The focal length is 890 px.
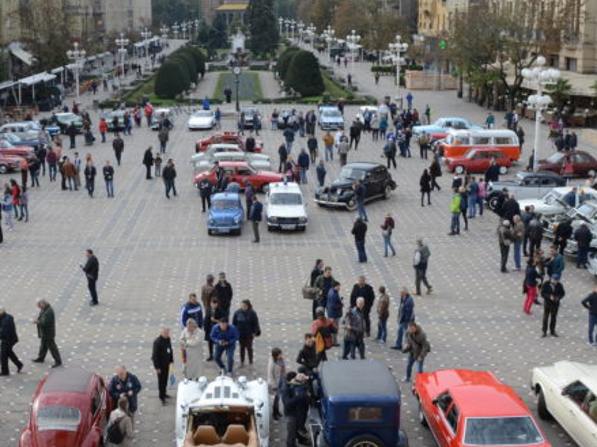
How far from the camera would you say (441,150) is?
40.1 m

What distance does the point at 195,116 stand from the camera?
52435 mm

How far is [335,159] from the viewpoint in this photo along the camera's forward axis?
42.1 meters

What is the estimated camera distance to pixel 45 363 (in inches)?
710

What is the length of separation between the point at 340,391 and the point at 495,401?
2235mm

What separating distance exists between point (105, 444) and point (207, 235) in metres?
14.2

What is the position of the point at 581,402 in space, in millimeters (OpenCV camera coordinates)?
(4337, 2759, 14323)

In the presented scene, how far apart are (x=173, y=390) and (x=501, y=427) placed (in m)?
6.52

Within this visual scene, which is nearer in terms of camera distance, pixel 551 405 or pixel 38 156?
pixel 551 405

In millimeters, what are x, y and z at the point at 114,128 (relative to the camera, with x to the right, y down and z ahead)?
(-10435, -5407, 50002)

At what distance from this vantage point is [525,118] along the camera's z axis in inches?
2181

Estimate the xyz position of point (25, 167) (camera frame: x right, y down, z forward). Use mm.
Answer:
(-10475, -2128, 33489)

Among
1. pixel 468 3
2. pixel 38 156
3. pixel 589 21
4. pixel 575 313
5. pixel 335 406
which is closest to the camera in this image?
pixel 335 406

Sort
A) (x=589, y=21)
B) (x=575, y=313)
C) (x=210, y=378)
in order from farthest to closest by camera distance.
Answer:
(x=589, y=21) > (x=575, y=313) > (x=210, y=378)

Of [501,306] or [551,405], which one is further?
[501,306]

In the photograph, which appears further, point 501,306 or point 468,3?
point 468,3

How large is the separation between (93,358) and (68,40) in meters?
56.1

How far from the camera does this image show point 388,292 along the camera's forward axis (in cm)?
2287

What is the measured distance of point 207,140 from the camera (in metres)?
42.8

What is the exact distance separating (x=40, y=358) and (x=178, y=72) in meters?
51.9

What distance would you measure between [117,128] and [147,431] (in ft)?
118

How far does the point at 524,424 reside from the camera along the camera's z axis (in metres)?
12.9

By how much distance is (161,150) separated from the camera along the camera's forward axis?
144 ft
